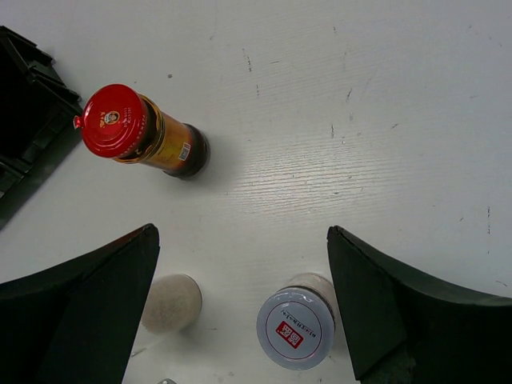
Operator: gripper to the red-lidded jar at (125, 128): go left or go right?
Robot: left
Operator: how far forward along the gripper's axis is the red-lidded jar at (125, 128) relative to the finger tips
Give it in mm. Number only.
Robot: 128
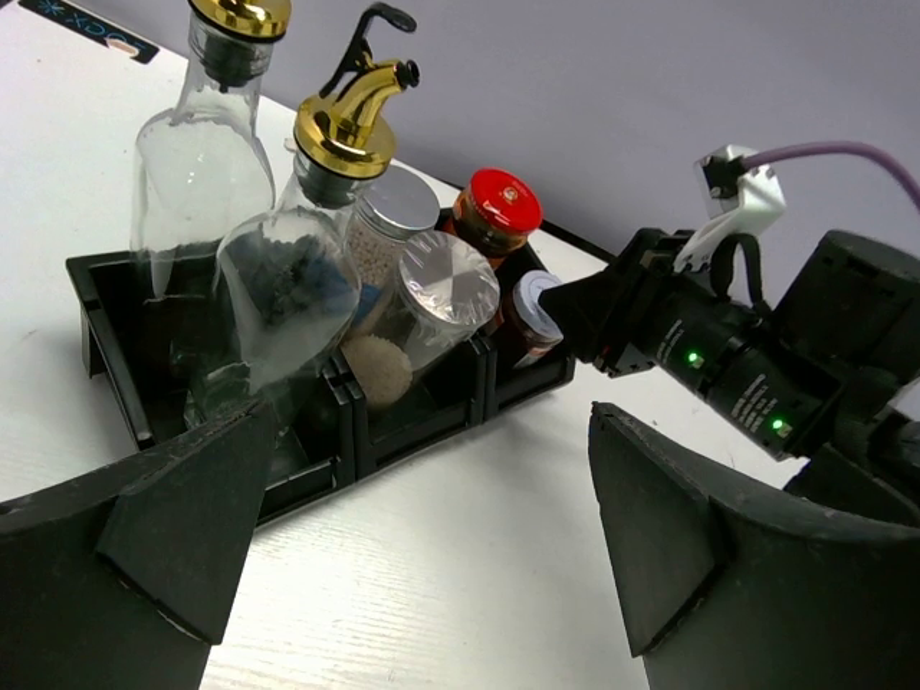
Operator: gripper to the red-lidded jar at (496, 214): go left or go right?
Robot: right
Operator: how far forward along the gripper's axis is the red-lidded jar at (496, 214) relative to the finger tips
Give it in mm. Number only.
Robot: 263
